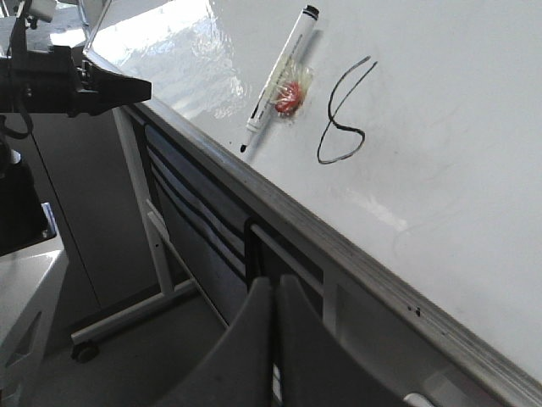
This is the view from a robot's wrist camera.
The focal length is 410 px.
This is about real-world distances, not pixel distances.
est. distance the spot at pixel x=397, y=85 to the spot at pixel x=448, y=89: 4 cm
which nearer the spot at pixel x=428, y=259 vs the spot at pixel x=311, y=153: the spot at pixel x=428, y=259
measured depth of the spot at pixel x=397, y=85: 30 cm
the spot at pixel x=448, y=89 rearward offset from the spot at pixel x=252, y=364: 20 cm
the spot at pixel x=459, y=384 depth estimate: 23 cm
camera depth of the spot at pixel x=335, y=254: 29 cm
